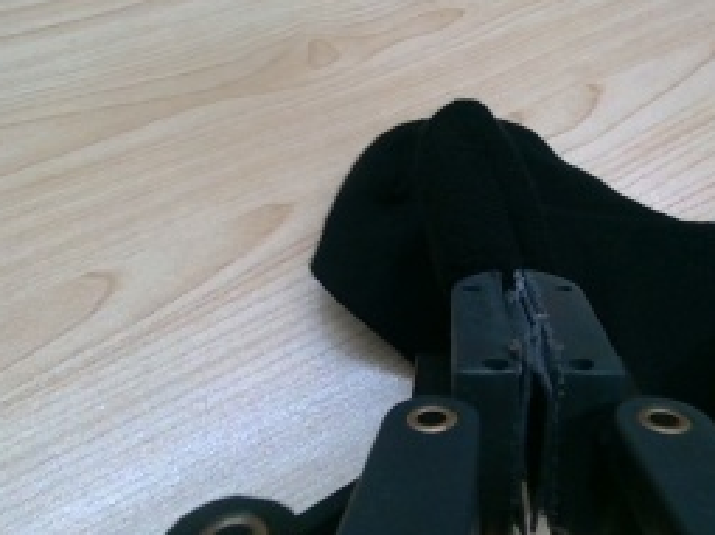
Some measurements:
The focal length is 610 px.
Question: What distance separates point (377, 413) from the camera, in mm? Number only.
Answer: 149

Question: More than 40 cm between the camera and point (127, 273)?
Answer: No

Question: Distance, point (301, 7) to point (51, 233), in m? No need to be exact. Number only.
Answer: 0.12

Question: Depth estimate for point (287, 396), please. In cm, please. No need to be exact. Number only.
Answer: 15

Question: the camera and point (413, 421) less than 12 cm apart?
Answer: Yes

